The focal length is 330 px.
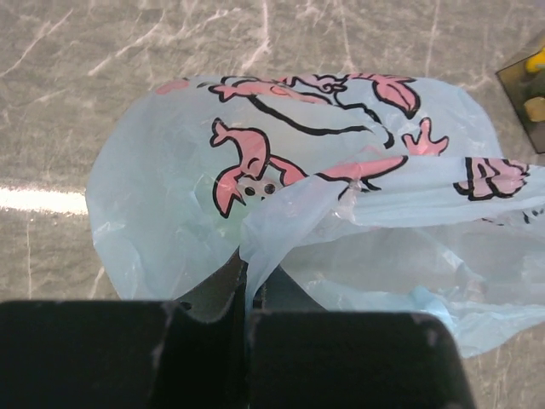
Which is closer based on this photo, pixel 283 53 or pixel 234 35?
pixel 234 35

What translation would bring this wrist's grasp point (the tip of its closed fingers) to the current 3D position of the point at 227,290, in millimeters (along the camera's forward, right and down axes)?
(-62, -5, 4)

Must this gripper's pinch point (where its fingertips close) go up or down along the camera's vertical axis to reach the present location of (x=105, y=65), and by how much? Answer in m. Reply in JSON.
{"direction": "up", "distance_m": 0.140}

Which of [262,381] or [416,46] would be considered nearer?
[262,381]

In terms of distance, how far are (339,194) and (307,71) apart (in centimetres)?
29.4

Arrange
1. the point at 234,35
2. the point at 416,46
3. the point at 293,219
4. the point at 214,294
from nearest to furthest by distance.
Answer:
1. the point at 214,294
2. the point at 293,219
3. the point at 234,35
4. the point at 416,46

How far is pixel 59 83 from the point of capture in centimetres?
26.8

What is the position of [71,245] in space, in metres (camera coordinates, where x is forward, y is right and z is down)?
(0.258, -0.155, 0.030)

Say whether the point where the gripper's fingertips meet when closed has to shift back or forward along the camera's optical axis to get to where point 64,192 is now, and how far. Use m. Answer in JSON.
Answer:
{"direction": "forward", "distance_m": 0.111}

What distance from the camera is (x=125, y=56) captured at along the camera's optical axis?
29.3 centimetres

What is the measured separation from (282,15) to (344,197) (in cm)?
32.4

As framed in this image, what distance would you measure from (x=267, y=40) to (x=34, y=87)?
0.736 feet

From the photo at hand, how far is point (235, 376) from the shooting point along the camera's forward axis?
0.215 ft

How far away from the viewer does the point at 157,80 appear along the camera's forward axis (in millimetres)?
302

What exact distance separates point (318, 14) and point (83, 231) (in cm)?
34.6

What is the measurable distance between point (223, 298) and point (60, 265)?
0.750ft

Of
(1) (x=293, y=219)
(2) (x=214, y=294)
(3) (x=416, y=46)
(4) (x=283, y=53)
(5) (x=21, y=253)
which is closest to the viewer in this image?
(2) (x=214, y=294)

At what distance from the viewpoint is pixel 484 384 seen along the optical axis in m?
0.434

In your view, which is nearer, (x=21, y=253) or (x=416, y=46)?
(x=21, y=253)

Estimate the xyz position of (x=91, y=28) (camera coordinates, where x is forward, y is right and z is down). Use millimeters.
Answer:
(283, -154, -153)

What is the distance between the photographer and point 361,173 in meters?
0.125

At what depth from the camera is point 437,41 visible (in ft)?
1.580

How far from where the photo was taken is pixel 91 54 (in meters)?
0.281

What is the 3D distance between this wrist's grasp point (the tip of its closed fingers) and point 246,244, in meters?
0.030

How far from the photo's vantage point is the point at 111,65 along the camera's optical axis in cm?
28.6

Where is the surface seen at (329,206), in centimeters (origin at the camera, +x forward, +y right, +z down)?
(11.8, 2.1, 0.0)

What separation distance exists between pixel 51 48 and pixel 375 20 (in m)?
0.374
